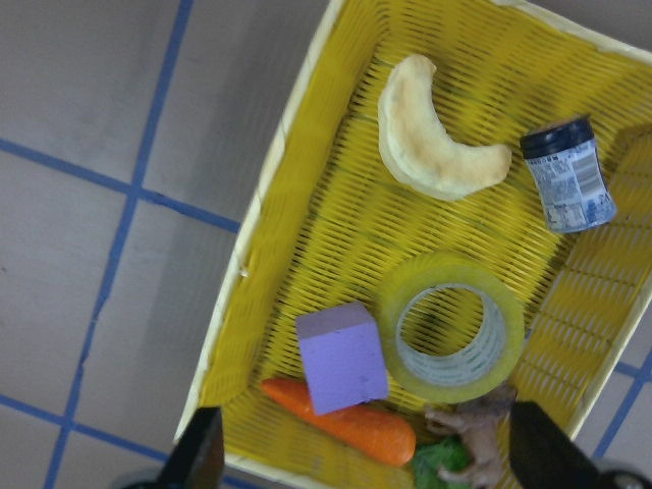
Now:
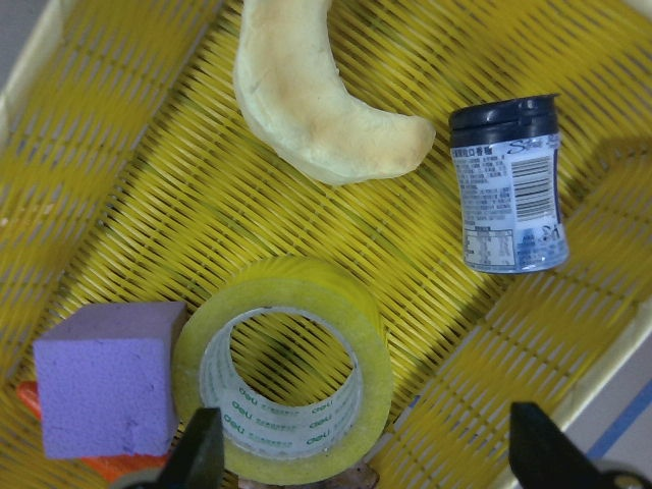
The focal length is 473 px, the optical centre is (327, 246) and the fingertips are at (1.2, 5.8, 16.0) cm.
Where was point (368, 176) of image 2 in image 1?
[476, 190]
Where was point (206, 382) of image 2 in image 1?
[399, 346]
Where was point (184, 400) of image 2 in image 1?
[389, 360]
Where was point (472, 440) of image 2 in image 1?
[579, 345]
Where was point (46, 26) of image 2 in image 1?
[277, 149]
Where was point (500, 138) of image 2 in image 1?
[560, 148]
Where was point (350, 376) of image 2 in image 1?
[483, 324]
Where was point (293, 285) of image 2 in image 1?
[448, 269]
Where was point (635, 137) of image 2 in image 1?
[640, 124]
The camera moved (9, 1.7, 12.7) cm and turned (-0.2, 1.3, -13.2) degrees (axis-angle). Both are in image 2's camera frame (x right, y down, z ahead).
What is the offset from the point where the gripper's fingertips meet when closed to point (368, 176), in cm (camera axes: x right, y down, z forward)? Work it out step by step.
Match in image 1: (476, 190)
Lens distortion: small
Corrected for the turn = (476, 190) rotated by (0.2, -1.3, 13.2) degrees = (473, 223)
Parallax in x = 473 − 368 = 105 px
Pixels from centre = 473 − 327 = 146 px
Depth = (focal length × move right − pixels from centre × move ahead) / parallax = (473 × 9 − 146 × 12.7) / 105 = (4257 − 1854.2) / 105 = 2402.8 / 105 = 22.9 cm
Right of the camera = (x − centre x) × depth / focal length = (368 − 327) × 22.9 / 473 = 2.0 cm
Down from the camera = (y − centre y) × depth / focal length = (176 − 246) × 22.9 / 473 = -3.4 cm
Offset = (right, down, depth) − fingertips = (2.0, -3.4, 22.9) − (1.2, 5.8, 16.0) = (0.8, -9.2, 6.9) cm
Would the fingertips close on that exact spot? no
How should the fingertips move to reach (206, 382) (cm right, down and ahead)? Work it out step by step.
Match in image 1: (399, 346)
Lens distortion: small
Corrected for the turn = (399, 346) rotated by (0.2, -1.3, 13.2) degrees = (364, 357)
Parallax in x = 364 − 206 = 158 px
Pixels from centre = 364 − 327 = 37 px
Depth = (focal length × move right − pixels from centre × move ahead) / parallax = (473 × 9 − 37 × 12.7) / 158 = (4257 − 469.9) / 158 = 3787.1 / 158 = 24.0 cm
Right of the camera = (x − centre x) × depth / focal length = (206 − 327) × 24.0 / 473 = -6.1 cm
Down from the camera = (y − centre y) × depth / focal length = (382 − 246) × 24.0 / 473 = 6.9 cm
Offset = (right, down, depth) − fingertips = (-6.1, 6.9, 24.0) − (1.2, 5.8, 16.0) = (-7.3, 1.1, 8.0) cm
Would the fingertips close on that exact spot? no
